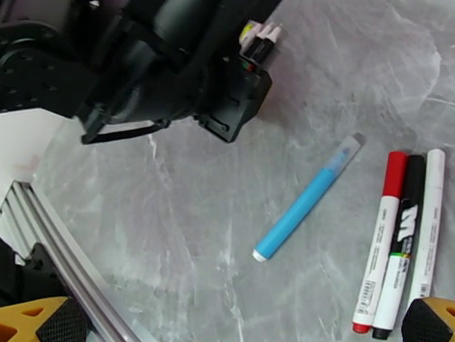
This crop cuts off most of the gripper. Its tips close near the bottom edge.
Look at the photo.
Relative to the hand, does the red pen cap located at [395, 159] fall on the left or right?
right
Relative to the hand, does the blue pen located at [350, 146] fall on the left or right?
right
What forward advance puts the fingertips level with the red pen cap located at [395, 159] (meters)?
roughly 0.191 meters
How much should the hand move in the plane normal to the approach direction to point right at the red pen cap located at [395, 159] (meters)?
right 0.122 meters, then down 0.065 meters
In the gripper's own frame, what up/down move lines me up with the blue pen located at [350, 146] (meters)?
down 0.071 meters
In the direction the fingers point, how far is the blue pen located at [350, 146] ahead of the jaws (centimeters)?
roughly 22.6 centimeters
